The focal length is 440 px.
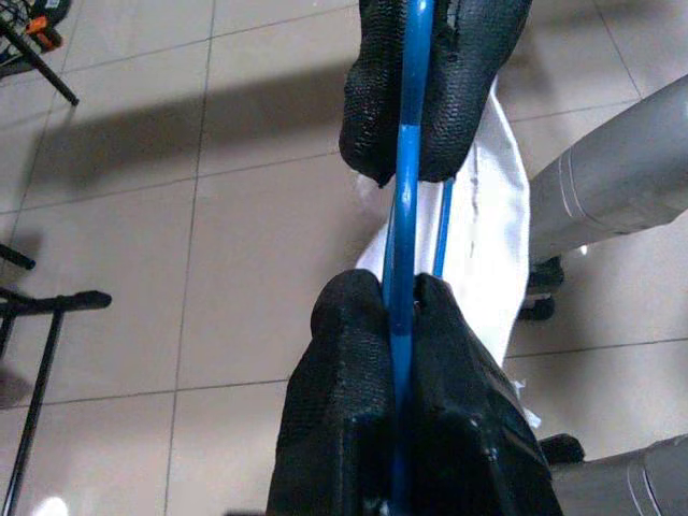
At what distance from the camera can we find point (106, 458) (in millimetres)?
853

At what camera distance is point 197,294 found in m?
0.96

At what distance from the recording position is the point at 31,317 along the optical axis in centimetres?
99.7

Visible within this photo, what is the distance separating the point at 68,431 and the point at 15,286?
40.1 cm

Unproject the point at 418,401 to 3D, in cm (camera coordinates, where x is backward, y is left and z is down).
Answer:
(-6.1, -1.0, 2.0)

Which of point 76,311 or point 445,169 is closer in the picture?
point 445,169

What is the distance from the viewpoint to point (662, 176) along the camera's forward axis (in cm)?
31.6

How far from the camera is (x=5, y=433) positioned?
35.56 inches

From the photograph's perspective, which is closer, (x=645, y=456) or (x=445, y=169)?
(x=445, y=169)

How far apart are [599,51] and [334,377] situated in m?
1.27

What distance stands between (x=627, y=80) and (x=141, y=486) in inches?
53.64

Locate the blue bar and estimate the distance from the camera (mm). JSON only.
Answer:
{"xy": [407, 205], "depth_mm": 70}

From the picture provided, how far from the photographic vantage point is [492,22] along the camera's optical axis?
81 mm

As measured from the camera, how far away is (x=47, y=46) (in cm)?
138.5

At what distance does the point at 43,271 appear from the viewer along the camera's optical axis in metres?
1.05

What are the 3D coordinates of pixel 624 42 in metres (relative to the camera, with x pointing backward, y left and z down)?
(-1.044, -0.672, -0.518)

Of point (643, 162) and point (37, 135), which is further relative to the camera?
point (37, 135)

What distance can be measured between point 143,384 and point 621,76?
4.183 ft
